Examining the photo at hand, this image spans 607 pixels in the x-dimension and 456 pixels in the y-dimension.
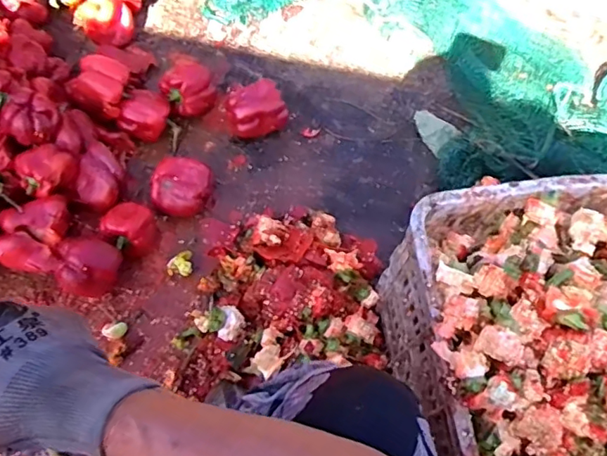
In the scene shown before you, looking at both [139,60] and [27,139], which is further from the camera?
[139,60]

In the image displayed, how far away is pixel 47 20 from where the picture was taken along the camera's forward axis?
834 millimetres

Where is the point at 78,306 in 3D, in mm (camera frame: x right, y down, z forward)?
(-276, 96, 666)

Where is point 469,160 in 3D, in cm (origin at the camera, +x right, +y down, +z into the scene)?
(26.0, -10.5, 86.3)

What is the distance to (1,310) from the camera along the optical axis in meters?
0.28

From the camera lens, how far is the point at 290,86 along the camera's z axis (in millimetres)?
914

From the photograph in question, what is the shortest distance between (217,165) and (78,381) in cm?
58.8

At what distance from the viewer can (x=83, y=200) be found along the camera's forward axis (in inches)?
27.52

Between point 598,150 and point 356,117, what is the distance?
37.9 centimetres

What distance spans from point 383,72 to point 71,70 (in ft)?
1.66

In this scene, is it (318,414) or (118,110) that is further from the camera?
(118,110)

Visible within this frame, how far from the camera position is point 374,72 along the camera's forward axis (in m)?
0.96

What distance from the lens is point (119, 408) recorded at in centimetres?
26.7

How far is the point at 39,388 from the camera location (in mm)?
266

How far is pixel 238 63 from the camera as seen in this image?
907 millimetres

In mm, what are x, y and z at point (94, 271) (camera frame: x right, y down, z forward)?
(-246, 52, 641)

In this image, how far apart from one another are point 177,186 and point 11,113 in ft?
0.71

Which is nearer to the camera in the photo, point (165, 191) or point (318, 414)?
point (318, 414)

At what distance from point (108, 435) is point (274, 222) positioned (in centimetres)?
53.1

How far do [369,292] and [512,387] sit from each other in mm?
284

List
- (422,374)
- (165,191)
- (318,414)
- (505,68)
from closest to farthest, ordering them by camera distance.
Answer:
(318,414) → (422,374) → (165,191) → (505,68)

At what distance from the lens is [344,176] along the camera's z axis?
34.37 inches

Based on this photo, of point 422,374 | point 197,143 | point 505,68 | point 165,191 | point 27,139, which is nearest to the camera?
point 422,374
